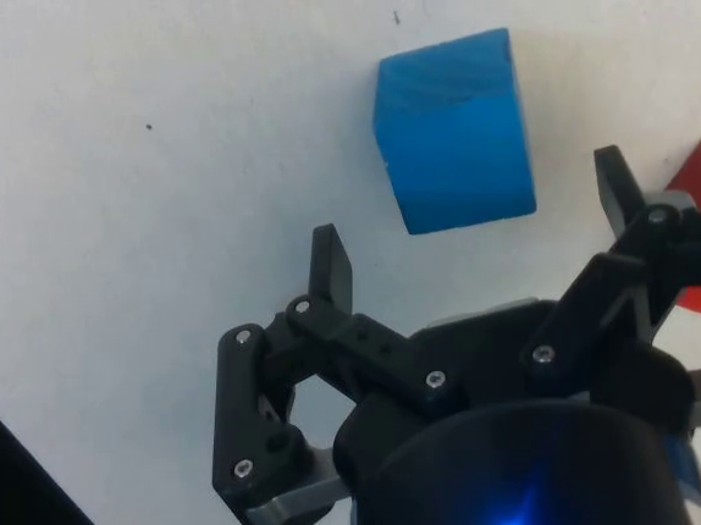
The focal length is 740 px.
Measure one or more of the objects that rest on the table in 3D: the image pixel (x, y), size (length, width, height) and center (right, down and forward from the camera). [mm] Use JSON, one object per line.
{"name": "blue wooden block", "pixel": [450, 132], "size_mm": [49, 47, 53], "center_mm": [39, -49, 276]}

